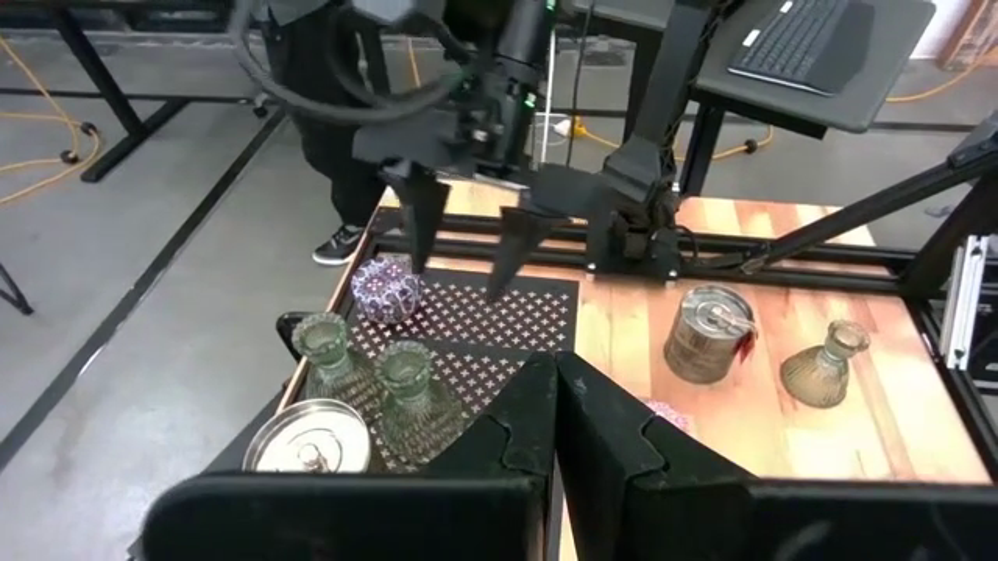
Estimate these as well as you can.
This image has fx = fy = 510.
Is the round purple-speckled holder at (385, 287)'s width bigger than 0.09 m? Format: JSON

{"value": false}

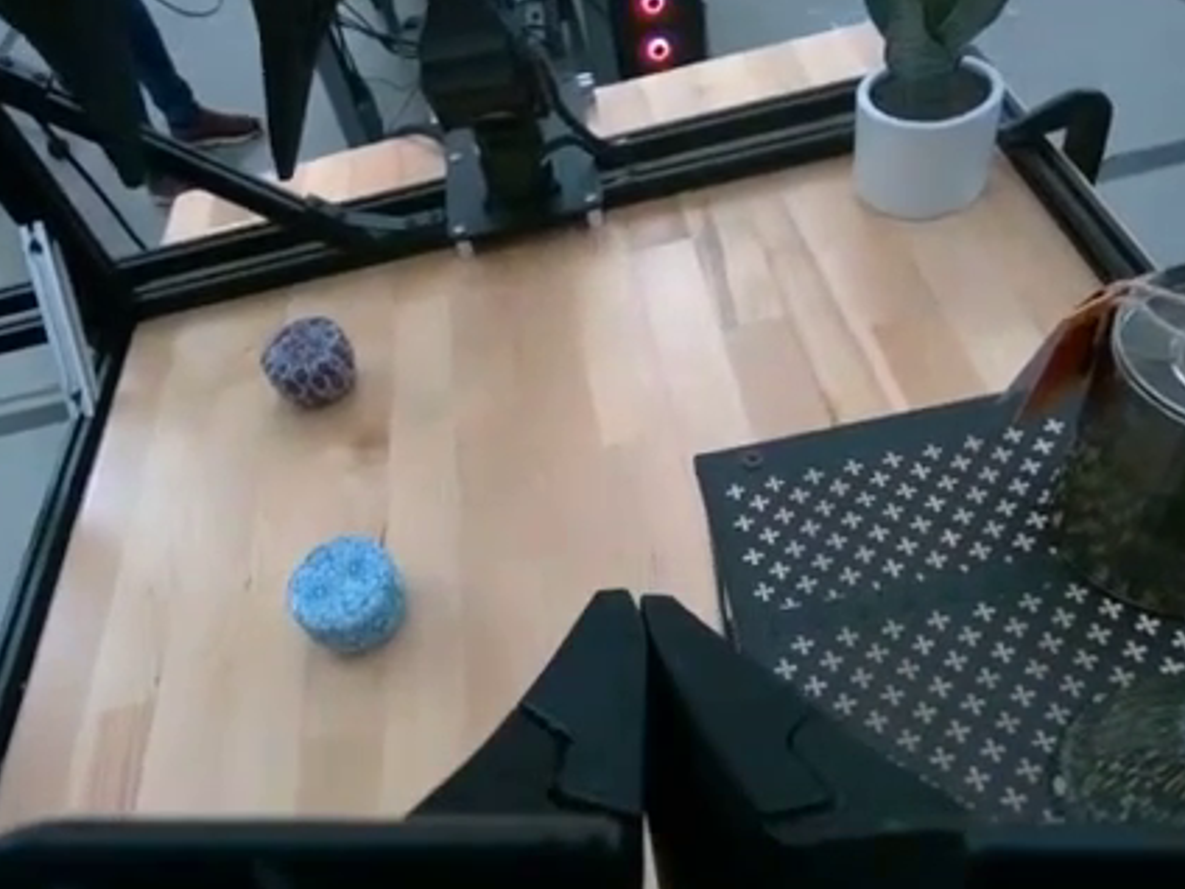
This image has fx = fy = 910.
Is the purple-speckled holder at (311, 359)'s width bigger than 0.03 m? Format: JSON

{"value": true}

